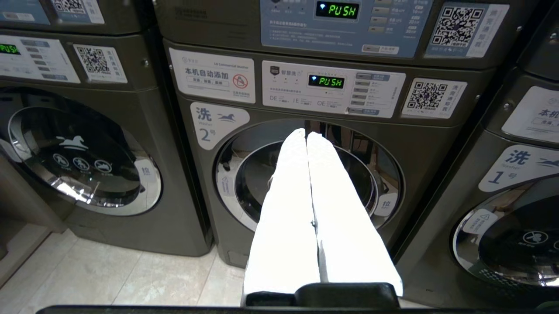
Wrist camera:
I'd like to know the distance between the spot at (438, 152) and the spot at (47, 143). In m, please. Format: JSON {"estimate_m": 1.127}
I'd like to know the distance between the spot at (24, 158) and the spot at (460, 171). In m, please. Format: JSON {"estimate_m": 1.320}
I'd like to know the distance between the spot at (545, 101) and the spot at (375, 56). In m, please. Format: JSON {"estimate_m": 0.323}
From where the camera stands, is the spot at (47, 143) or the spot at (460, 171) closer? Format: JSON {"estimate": "spot at (460, 171)"}
